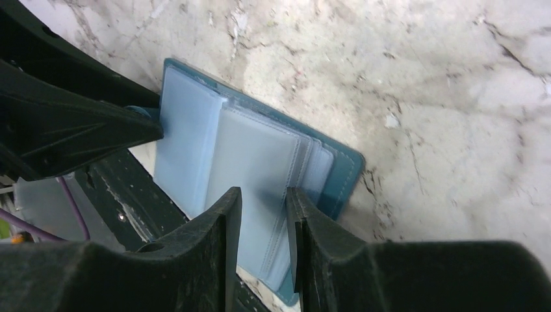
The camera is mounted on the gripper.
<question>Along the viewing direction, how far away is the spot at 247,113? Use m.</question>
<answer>0.163 meters</answer>
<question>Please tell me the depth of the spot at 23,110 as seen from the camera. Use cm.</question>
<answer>15.4 centimeters</answer>
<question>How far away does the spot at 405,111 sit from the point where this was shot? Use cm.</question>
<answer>11.6 centimeters</answer>
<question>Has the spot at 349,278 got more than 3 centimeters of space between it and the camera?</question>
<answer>Yes</answer>
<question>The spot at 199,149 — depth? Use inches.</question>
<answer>7.5 inches</answer>
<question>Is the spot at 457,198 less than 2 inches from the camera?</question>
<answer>No</answer>
